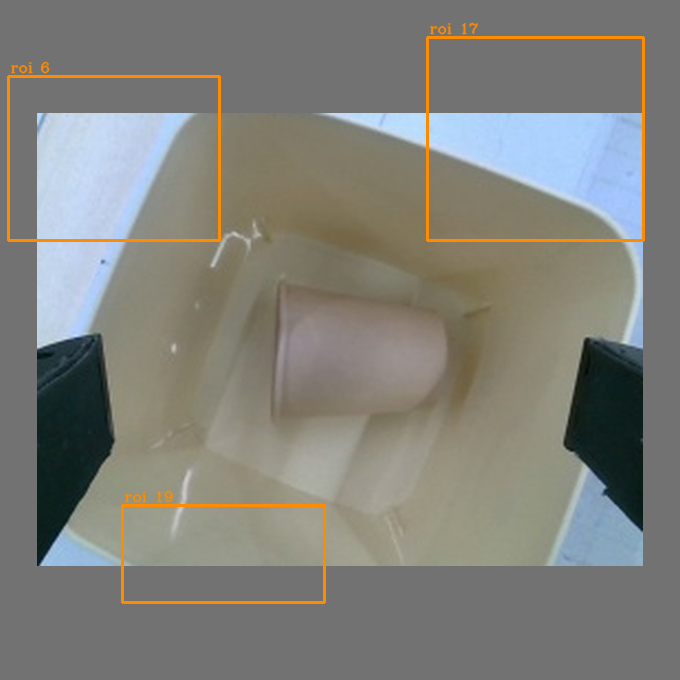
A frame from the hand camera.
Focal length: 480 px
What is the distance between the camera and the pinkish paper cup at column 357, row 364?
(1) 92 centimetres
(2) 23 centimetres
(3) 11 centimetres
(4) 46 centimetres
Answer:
(2)
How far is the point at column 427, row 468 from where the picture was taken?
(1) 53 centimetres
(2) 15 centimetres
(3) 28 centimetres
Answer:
(3)
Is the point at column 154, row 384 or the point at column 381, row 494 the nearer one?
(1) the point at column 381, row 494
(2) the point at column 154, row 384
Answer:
(2)
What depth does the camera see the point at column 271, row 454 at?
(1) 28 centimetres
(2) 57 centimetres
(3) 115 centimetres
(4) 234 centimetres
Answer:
(1)
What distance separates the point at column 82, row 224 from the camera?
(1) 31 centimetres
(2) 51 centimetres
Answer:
(1)
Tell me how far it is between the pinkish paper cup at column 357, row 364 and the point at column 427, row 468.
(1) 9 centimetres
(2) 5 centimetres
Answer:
(1)
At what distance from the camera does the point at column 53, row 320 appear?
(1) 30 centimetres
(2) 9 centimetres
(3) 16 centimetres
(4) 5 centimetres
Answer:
(1)
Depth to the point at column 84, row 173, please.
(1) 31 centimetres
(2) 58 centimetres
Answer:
(1)
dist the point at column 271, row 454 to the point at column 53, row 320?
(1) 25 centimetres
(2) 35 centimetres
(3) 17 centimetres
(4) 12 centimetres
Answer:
(3)
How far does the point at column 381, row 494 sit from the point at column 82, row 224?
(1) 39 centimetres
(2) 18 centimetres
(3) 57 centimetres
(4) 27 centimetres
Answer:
(4)
